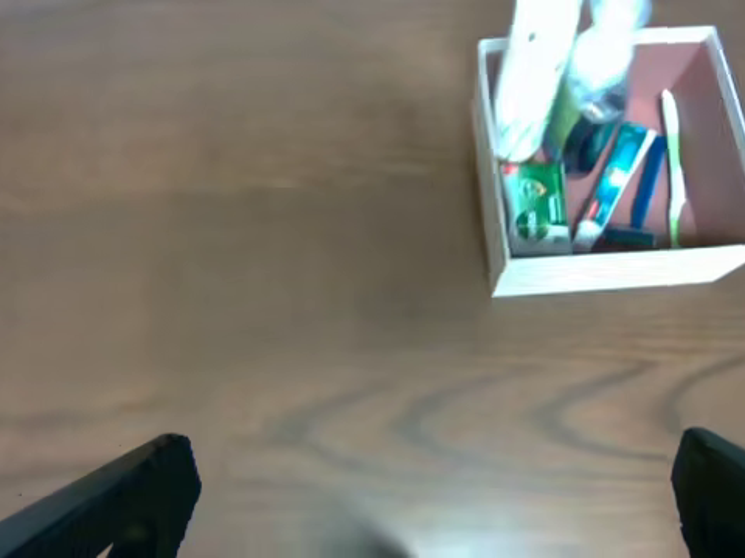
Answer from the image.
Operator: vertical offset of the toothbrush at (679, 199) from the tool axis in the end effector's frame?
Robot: 6.0 cm down
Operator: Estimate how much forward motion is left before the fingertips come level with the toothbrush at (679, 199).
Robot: Around 36.6 cm
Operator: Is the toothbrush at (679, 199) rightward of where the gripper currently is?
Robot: Yes
